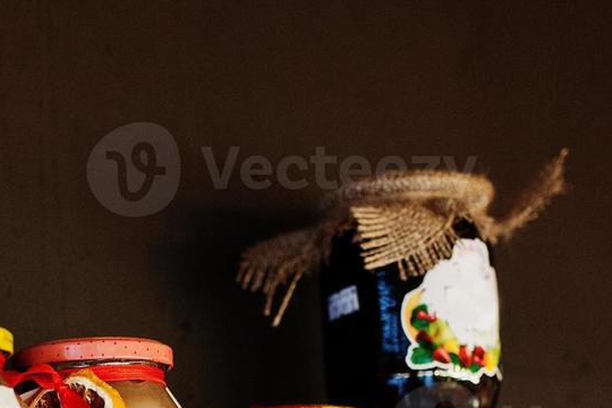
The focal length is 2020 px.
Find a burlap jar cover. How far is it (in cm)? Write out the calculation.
Position in the image: (391, 227)
Endpoints: (237, 274), (561, 177)
Span in pixels = √((561 - 237)² + (274 - 177)²) = 338 px
Real span ≈ 16.6 cm
Depth = focal length · real span / span in pixels = 2020 · 16.6 / 338 = 99.2 cm
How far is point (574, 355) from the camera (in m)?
1.283
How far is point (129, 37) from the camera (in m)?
1.061
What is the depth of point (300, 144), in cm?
113.8
